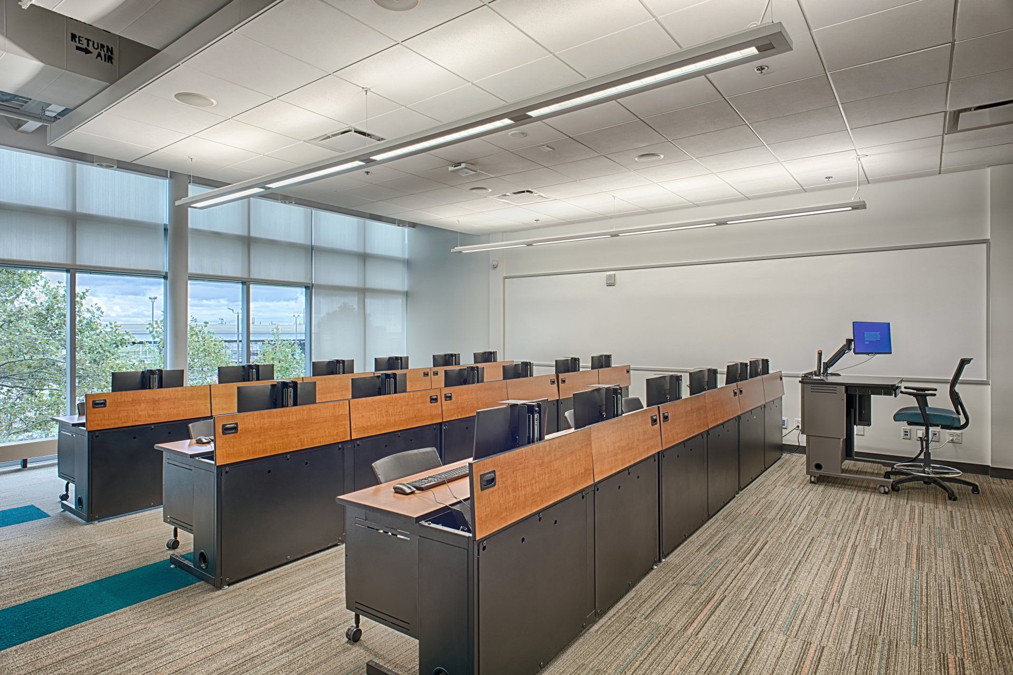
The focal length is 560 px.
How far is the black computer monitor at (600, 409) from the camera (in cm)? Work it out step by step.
Endpoints: (573, 411), (622, 397)
Physical span: about 30.6 cm
Apparent span = sqrt((622 - 573)^2 + (411 - 397)^2) = 51 px
Distance from the camera = focal length * physical span / apparent span = 560 * 30.6 / 51 = 336.0 cm
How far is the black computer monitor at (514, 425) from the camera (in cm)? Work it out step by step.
Endpoints: (474, 435), (547, 414)
Physical span: about 37.1 cm
Apparent span = sqrt((547 - 474)^2 + (435 - 414)^2) = 76 px
Distance from the camera = focal length * physical span / apparent span = 560 * 37.1 / 76 = 273.4 cm
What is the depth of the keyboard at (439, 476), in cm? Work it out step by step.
Endpoints: (413, 487), (469, 470)
Physical span: about 29.2 cm
Apparent span = sqrt((469 - 413)^2 + (487 - 470)^2) = 59 px
Distance from the camera = focal length * physical span / apparent span = 560 * 29.2 / 59 = 277.2 cm
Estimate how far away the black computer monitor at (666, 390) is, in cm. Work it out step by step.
Endpoints: (645, 389), (682, 389)
Physical span: about 26.5 cm
Apparent span = 682 - 645 = 37 px
Distance from the camera = focal length * physical span / apparent span = 560 * 26.5 / 37 = 401.1 cm
